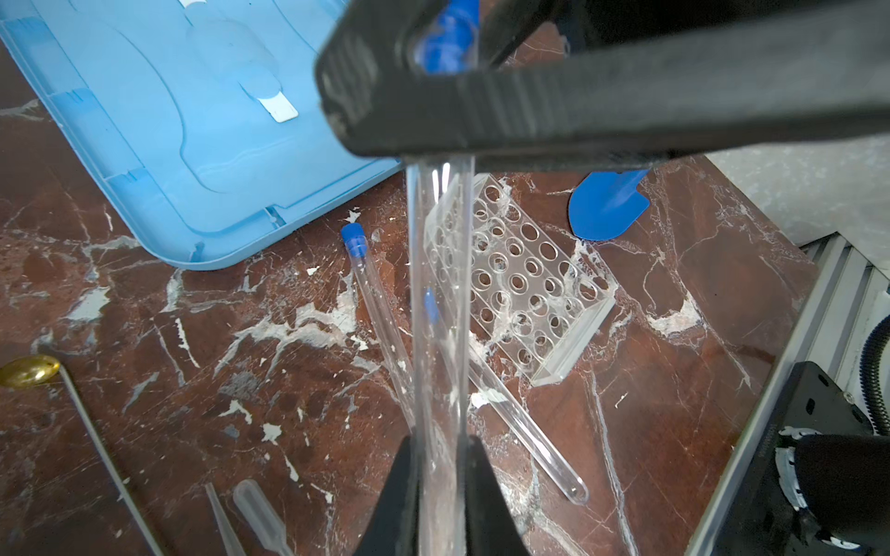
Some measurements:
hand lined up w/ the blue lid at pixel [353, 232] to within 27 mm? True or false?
False.
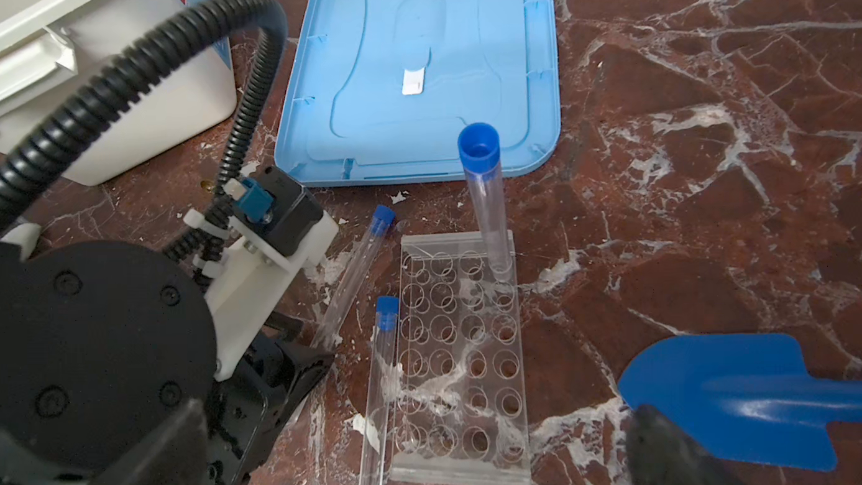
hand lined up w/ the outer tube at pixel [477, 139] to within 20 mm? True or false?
False.
